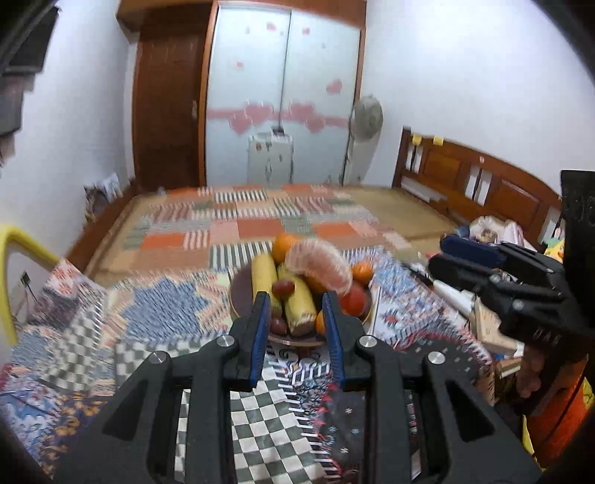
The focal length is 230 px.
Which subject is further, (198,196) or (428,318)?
(198,196)

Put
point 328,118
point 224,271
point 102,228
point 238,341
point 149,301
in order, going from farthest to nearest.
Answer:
1. point 328,118
2. point 102,228
3. point 224,271
4. point 149,301
5. point 238,341

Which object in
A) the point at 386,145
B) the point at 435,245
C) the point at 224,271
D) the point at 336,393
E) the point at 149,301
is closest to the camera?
the point at 336,393

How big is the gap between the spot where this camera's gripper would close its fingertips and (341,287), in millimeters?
131

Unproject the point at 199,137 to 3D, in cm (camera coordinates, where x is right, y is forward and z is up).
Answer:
(-87.4, 174.8, 90.6)

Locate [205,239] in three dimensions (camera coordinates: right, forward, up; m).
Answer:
(-0.340, 0.789, 0.003)

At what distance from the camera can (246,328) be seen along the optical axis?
0.292 feet

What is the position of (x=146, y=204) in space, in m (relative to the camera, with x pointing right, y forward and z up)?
(-0.812, 1.019, 0.189)

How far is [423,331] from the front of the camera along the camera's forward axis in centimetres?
27.3

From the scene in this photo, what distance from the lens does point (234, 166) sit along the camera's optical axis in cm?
203.3

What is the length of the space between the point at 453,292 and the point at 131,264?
3.353ft

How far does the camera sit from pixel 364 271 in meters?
0.31

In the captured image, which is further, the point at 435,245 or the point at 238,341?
the point at 435,245

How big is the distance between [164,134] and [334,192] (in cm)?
211.4

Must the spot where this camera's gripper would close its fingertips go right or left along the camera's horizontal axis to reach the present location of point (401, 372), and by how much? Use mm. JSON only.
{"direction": "right", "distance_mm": 36}

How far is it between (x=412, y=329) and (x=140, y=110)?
117.72 inches

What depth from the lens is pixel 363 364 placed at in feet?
0.23

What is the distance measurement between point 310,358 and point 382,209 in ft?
3.81

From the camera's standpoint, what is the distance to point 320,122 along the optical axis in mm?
2061

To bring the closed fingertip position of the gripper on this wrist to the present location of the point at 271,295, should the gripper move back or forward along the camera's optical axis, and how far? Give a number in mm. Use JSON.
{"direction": "forward", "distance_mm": 133}

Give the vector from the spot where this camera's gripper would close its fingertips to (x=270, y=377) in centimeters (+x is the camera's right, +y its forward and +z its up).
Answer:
(-2.9, 7.8, -11.0)

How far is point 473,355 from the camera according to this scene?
22.2 centimetres

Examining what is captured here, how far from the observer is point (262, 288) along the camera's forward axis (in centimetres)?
27.3

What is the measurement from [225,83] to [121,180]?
5.134 feet

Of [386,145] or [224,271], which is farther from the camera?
[386,145]

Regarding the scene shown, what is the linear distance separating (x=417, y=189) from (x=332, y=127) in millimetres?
1107

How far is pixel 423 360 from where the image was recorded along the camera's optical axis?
0.07 m
